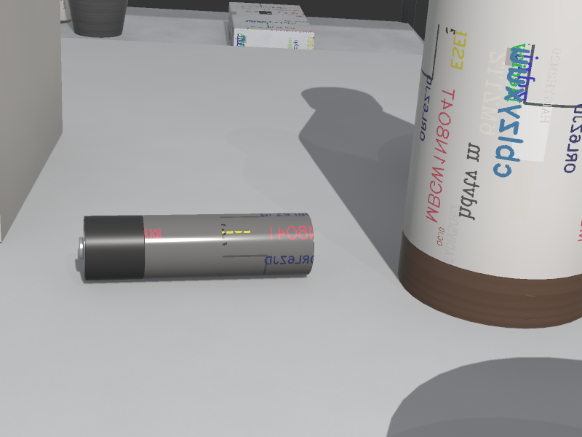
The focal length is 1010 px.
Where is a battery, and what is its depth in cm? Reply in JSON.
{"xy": [196, 245], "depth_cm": 28.2}
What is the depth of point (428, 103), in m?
0.273
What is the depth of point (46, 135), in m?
0.373
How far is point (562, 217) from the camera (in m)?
0.265
